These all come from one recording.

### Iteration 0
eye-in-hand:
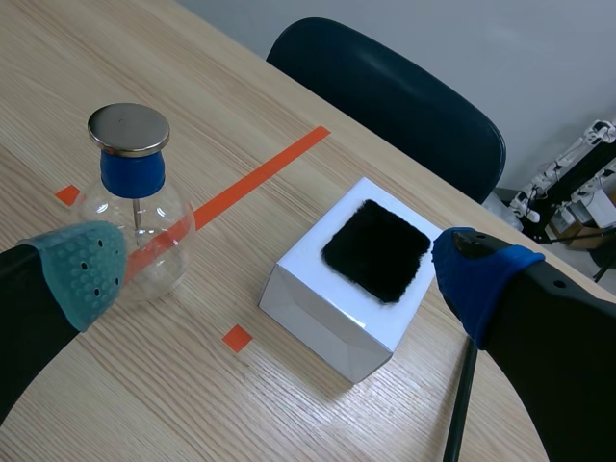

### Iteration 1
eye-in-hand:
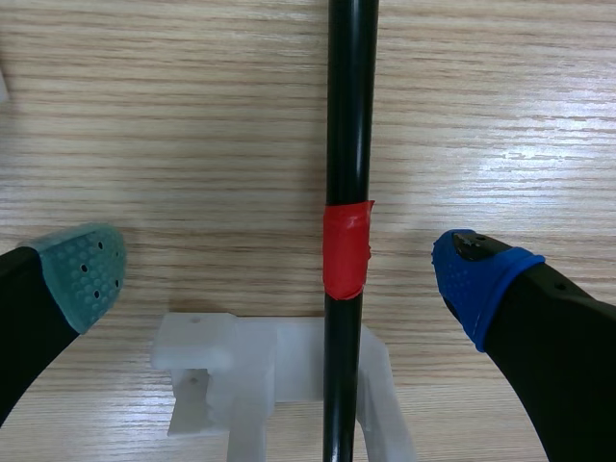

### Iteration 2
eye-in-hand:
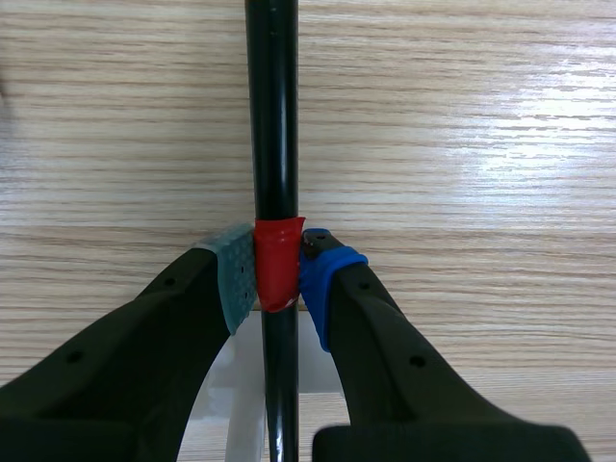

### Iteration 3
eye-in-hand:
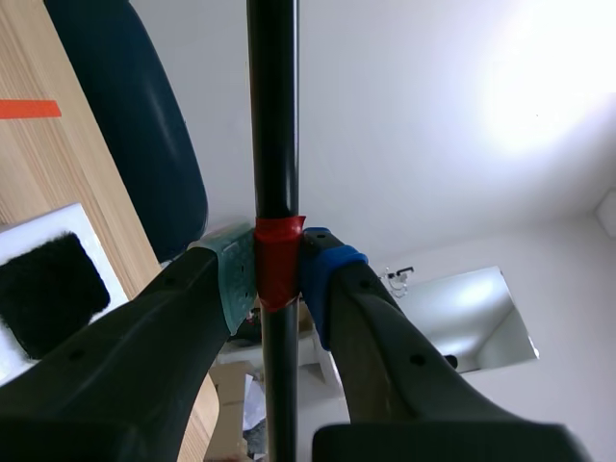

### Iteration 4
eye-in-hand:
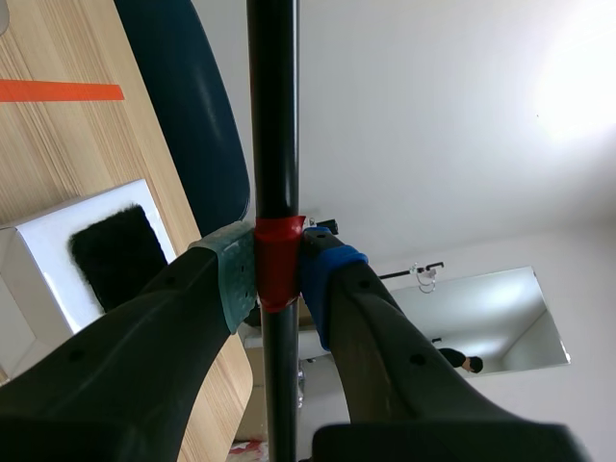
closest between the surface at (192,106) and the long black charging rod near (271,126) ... the long black charging rod near (271,126)
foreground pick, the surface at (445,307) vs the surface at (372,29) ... the surface at (372,29)
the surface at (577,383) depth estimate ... 2058 mm
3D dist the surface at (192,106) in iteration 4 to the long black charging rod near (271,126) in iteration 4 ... 550 mm
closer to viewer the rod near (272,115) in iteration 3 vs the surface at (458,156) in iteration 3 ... the rod near (272,115) in iteration 3
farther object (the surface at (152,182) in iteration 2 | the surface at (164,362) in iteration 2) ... the surface at (152,182) in iteration 2
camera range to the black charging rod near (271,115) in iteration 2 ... 91 mm
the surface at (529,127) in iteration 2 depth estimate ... 118 mm
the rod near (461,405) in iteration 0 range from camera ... 336 mm
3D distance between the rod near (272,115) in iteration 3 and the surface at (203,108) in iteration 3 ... 1335 mm
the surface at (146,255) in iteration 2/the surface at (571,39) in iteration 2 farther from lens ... the surface at (146,255) in iteration 2
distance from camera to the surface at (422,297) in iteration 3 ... 2384 mm
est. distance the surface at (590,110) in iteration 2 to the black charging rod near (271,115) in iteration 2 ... 101 mm
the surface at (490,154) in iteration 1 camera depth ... 125 mm
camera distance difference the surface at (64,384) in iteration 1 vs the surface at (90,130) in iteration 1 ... 48 mm
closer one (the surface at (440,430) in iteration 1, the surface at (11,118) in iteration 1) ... the surface at (11,118) in iteration 1
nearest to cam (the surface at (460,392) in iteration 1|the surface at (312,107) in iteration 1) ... the surface at (312,107) in iteration 1
